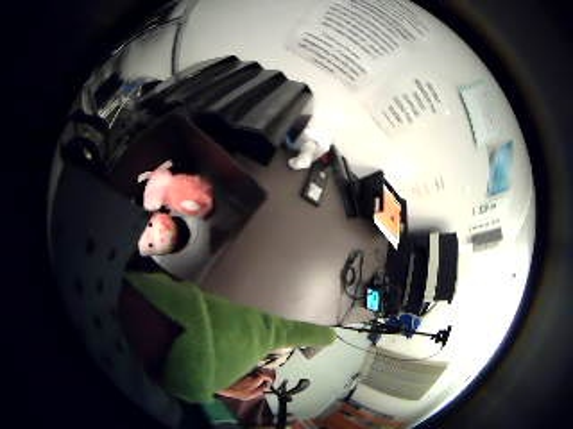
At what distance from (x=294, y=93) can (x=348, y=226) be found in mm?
541

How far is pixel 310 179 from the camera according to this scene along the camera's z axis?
0.501 metres

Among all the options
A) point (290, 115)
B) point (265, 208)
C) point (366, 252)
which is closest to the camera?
point (290, 115)

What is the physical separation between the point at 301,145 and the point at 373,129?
0.297 meters

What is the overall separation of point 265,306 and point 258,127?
47.9 cm

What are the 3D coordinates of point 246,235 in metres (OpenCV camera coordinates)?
(-0.130, 0.083, 0.381)

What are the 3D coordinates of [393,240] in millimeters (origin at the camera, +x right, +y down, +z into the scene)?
(518, 172, 570)

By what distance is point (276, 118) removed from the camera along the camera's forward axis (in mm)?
253

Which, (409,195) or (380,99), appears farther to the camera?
(409,195)

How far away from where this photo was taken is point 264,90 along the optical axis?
0.905 ft

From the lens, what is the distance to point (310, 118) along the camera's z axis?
46.2cm

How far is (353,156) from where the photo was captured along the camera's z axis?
22.85 inches

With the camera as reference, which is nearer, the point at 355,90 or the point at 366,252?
the point at 355,90

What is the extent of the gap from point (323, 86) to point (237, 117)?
35.8cm

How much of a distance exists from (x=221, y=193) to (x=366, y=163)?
63.2 cm

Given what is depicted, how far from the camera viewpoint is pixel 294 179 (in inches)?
19.57

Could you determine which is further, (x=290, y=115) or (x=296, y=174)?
(x=296, y=174)

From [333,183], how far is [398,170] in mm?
345

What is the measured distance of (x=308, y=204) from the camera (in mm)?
500

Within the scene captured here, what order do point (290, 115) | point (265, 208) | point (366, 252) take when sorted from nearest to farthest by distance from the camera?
point (290, 115)
point (265, 208)
point (366, 252)

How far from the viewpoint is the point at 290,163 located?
1.593 ft

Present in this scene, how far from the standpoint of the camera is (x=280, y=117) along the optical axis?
0.260 m

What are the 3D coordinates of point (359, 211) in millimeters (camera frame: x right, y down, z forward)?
(327, 25, 605)
